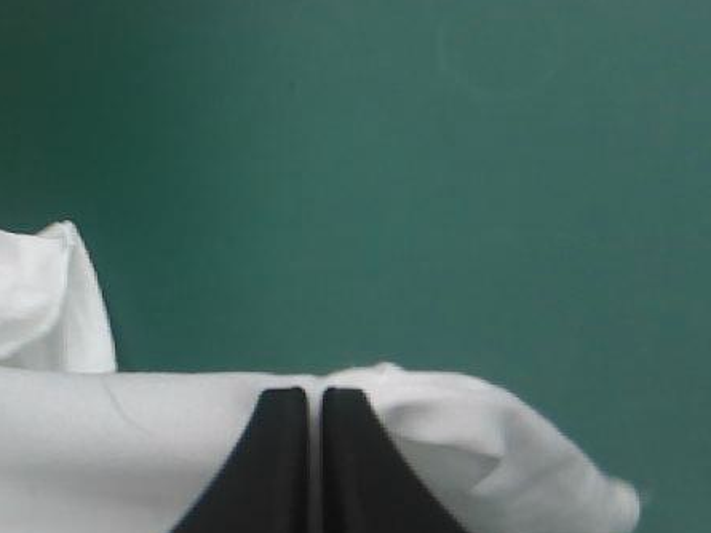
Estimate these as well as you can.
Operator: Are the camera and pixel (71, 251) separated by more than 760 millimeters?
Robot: No.
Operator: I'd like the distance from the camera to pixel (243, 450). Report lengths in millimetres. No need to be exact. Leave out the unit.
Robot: 98
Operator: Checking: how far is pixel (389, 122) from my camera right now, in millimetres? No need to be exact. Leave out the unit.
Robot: 384
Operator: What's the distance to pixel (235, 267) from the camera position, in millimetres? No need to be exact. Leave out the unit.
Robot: 369
